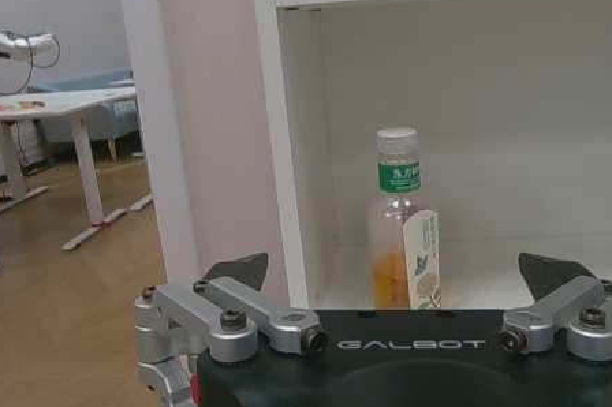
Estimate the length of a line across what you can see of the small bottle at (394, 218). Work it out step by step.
Real span ≈ 6.6 cm
Endpoints: (370, 219), (437, 217)
Span in pixels = √((437 − 370)² + (219 − 217)²) = 67 px
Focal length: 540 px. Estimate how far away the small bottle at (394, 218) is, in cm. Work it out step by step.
Distance from the camera = focal length × real span / span in pixels = 540 × 6.6 / 67 = 53.2 cm
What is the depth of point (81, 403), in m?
1.628
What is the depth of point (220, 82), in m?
0.732
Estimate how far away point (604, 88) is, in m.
0.693
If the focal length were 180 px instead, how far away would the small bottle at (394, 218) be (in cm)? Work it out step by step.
Distance from the camera = focal length × real span / span in pixels = 180 × 6.6 / 67 = 17.7 cm
